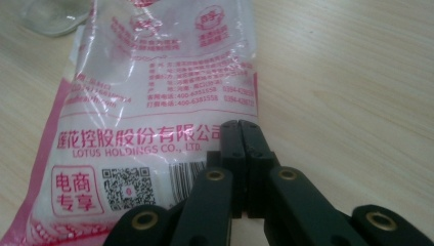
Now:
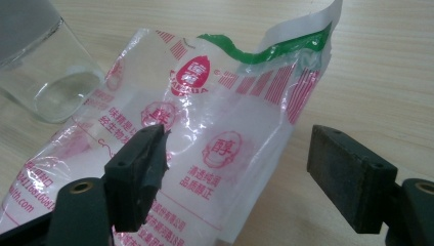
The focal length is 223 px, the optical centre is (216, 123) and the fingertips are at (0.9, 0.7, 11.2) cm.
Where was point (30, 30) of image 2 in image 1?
out of view
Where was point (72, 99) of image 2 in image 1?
[63, 18]
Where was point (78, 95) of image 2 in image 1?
[66, 17]
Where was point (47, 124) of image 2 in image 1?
[38, 35]
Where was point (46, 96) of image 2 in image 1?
[34, 7]
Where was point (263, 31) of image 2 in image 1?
out of view
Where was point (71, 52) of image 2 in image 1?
out of view
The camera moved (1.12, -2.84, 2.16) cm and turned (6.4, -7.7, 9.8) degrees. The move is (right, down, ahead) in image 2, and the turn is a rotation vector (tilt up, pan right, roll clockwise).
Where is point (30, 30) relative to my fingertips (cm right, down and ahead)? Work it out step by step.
In image 1: out of view, so can't triangulate
Depth by eye ≈ 15.4 cm
Right of the camera ≈ -13.0 cm
Down from the camera ≈ -6.5 cm
From the fingertips = (right, down, depth) - fingertips = (-13.0, -6.5, 15.4) - (0.9, 0.7, 11.2) = (-13.9, -7.2, 4.2) cm
Would closing now pinch that exact spot? no
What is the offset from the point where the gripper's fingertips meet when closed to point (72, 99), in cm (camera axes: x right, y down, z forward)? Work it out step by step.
In image 1: (63, 18)
Lens distortion: small
Corrected for the turn = (63, 18) rotated by (-6.4, 7.7, -9.8) degrees = (97, 75)
Parallax in x = 97 - 72 = 25 px
Pixels from centre = 97 - 216 = -119 px
Depth = (focal length · move right - pixels from centre · move ahead) / parallax = (223 · 1.12 - (-119) · 2.16) / 25 = (249.76 - (-257.04)) / 25 = 506.8 / 25 = 20.3 cm
Right of the camera ≈ -13.3 cm
Down from the camera ≈ -2.1 cm
From the fingertips = (right, down, depth) - fingertips = (-13.3, -2.1, 20.3) - (0.9, 0.7, 11.2) = (-14.2, -2.8, 9.1) cm
Would closing now pinch that exact spot? no
